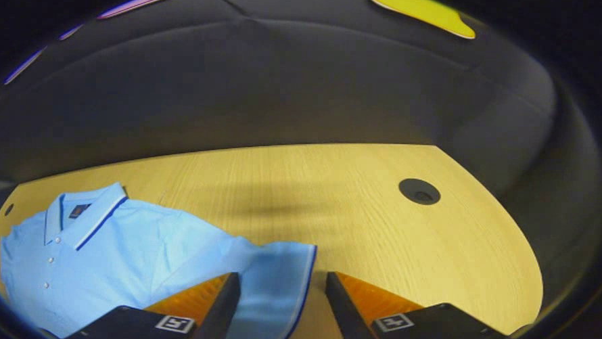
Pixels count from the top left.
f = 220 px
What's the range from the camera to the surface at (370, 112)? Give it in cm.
About 34.1cm

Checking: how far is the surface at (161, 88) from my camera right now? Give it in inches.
About 8.8in

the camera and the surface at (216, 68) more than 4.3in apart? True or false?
True

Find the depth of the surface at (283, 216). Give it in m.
About 0.236m

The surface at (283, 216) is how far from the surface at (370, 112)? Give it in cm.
About 24.1cm

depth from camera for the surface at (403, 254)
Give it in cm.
About 19.5cm

